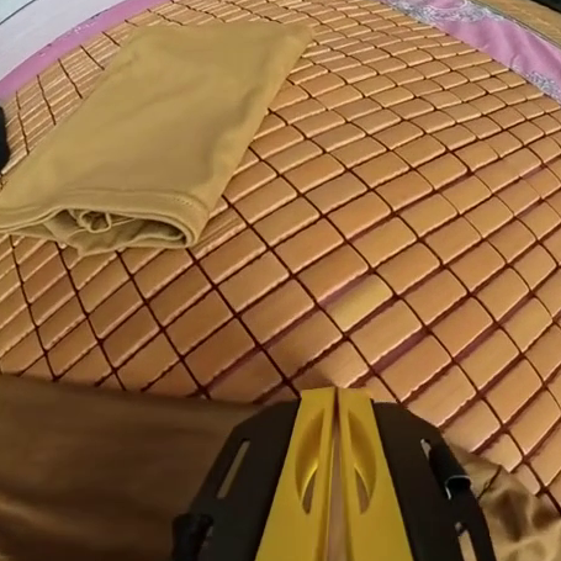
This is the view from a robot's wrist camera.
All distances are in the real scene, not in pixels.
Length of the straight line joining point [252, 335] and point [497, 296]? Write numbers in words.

Fourteen centimetres

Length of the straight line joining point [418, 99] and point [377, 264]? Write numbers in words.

Seventeen centimetres

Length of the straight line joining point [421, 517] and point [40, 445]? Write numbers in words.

Twenty-one centimetres

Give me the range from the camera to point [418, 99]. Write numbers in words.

Twenty-seven centimetres

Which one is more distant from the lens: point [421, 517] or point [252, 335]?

Point [252, 335]

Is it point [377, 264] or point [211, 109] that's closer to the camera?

Point [377, 264]

